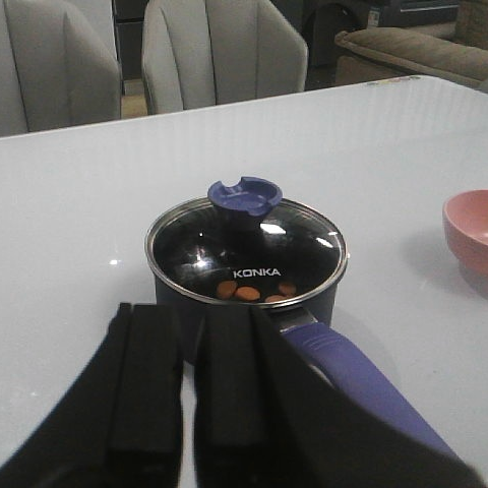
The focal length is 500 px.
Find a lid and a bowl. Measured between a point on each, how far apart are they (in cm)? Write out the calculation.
Lid: at (276, 256), depth ≈ 40.1 cm
Bowl: at (479, 216), depth ≈ 55.8 cm
Offset across the image ≈ 25.4 cm
Depth offset = 55.8 − 40.1 = 15.7 cm
Total distance = √(offset across the image² + depth offset²) = √(25.4² + 15.7²) = 29.9 cm
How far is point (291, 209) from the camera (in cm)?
47.0
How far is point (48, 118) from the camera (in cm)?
133.3
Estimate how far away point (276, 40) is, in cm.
138.2
